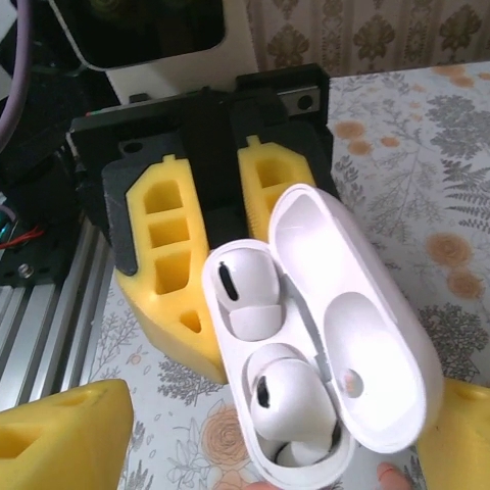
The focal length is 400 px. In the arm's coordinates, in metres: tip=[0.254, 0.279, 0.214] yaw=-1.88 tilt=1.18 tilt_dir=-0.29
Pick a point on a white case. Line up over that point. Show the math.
White case: pixel (360, 336)
Spot straight below the gripper: (270, 396)
Gap right in the picture ≈ 0.018 m
Gap up in the picture ≈ 0.002 m
Picture right, in the arm's axes = (cos(yaw), sin(yaw)) = (cos(-1.88), sin(-1.88)) = (-0.304, -0.953)
Picture up, in the arm's axes = (-sin(yaw), cos(yaw)) = (0.953, -0.304)
Move = gap right × picture right + gap up × picture up = 0.018 × (-0.304, -0.953) + 0.002 × (0.953, -0.304) = (-0.004, -0.018) m
Target = tip + move = (0.254, 0.279) + (-0.004, -0.018) = (0.250, 0.261) m
Length of the move = √((-0.004)² + (-0.018)²) = 0.018 m
Already lined up (within 0.02 m)? 0.018 < 0.02, so yes
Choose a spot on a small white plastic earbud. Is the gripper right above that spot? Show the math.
Small white plastic earbud: pixel (245, 278)
Spot straight below the gripper: (270, 396)
Gap right in the picture ≈ -0.005 m
Gap up in the picture ≈ 0.017 m
Picture right, in the arm's axes = (cos(yaw), sin(yaw)) = (cos(-1.88), sin(-1.88)) = (-0.304, -0.953)
Picture up, in the arm's axes = (-sin(yaw), cos(yaw)) = (0.953, -0.304)
Move = gap right × picture right + gap up × picture up = -0.005 × (-0.304, -0.953) + 0.017 × (0.953, -0.304) = (0.018, 0.000) m
Target = tip + move = (0.254, 0.279) + (0.018, 0.000) = (0.272, 0.279) m
Length of the move = √(0.018² + 0.000²) = 0.018 m
Lined up (within 0.02 m)? 0.018 < 0.02, so yes
